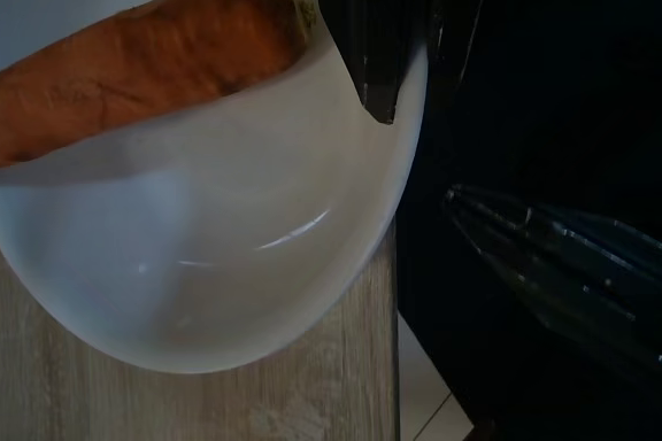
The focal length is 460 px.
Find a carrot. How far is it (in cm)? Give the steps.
Location: (130, 62)
Opposite edges: (127, 10), (161, 114)
Apparent size = √((161 - 127)² + (114 - 10)²) = 109 px
Actual size ≈ 2.9 cm
Depth = focal length · actual size / apparent size = 460 · 2.9 / 109 = 12.2 cm
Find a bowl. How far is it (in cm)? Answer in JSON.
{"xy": [221, 268], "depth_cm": 14.2}
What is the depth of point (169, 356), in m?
0.12
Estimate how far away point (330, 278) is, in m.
0.10
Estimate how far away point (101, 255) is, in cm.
14.4
